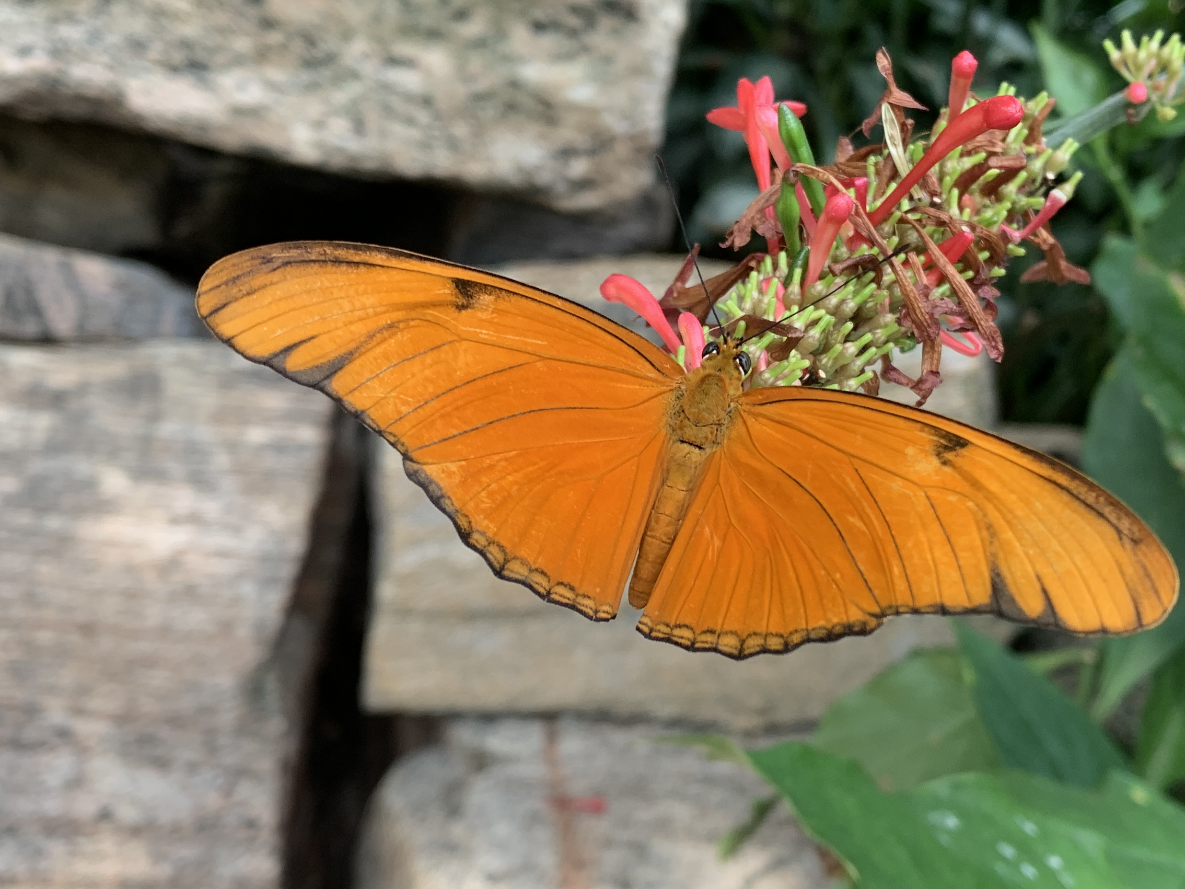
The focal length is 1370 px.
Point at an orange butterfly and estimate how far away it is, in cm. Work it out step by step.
Position in the image: (681, 463)
Edge pixels: (200, 311), (1161, 614)
Span in the image = sqrt((1161 - 200)^2 + (614 - 311)^2) = 1008 px
True span ≈ 7.9 cm
Depth = focal length * true span / span in the image = 1370 * 7.9 / 1008 = 10.7 cm
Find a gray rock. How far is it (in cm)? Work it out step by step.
Position in the image: (571, 652)
Edge pixels: (369, 614), (950, 627)
Span in the image = sqrt((950 - 369)^2 + (627 - 614)^2) = 581 px
True span ≈ 10.1 cm
Depth = focal length * true span / span in the image = 1370 * 10.1 / 581 = 23.8 cm
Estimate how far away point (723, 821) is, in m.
0.224
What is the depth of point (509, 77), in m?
0.235
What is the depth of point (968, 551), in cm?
10.4
